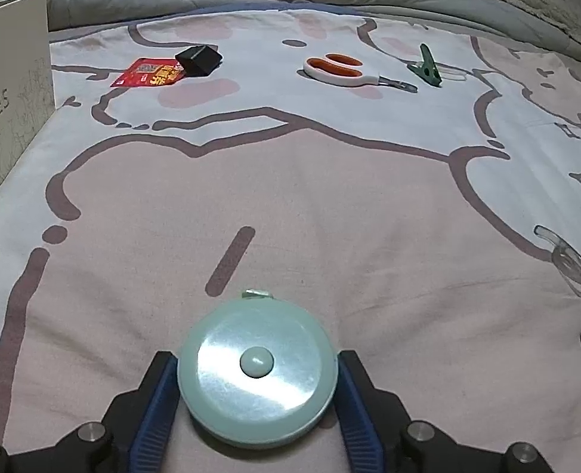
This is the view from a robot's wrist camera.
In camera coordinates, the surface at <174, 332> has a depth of 4 in.
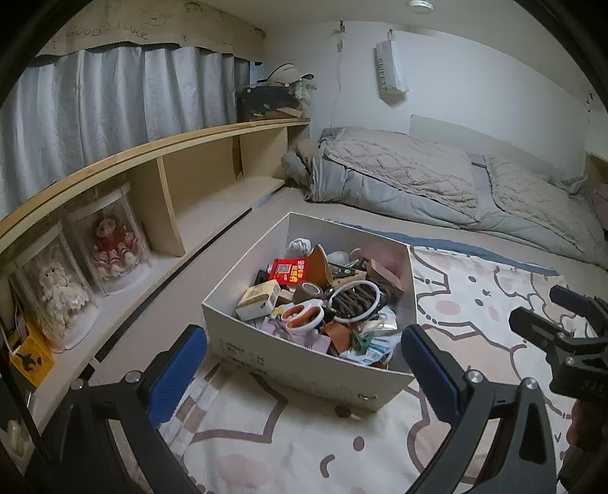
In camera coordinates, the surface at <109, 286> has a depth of 15 in.
